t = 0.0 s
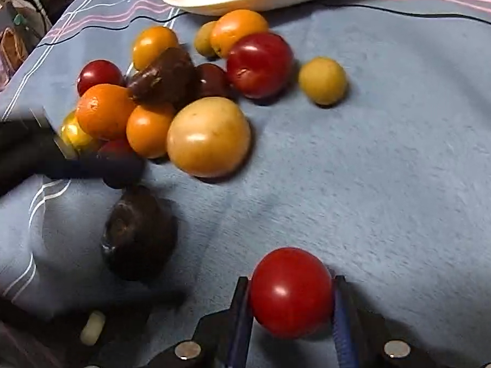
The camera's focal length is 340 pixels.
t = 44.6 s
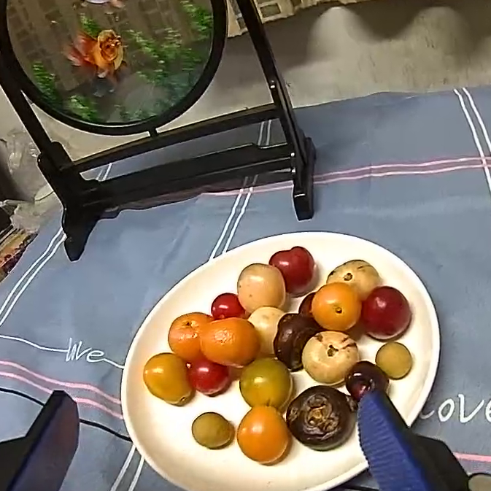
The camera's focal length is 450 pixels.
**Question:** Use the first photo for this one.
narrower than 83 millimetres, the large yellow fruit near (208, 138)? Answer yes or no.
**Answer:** yes

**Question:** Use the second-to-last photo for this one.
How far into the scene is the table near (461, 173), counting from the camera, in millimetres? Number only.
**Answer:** 135

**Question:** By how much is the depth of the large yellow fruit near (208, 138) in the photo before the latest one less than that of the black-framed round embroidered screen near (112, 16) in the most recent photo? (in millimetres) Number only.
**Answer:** 286

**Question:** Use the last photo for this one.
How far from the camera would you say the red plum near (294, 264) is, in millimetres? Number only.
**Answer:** 387

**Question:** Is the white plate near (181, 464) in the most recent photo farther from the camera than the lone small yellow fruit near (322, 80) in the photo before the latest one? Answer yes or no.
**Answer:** yes

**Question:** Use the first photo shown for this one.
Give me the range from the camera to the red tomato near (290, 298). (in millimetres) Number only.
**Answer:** 100

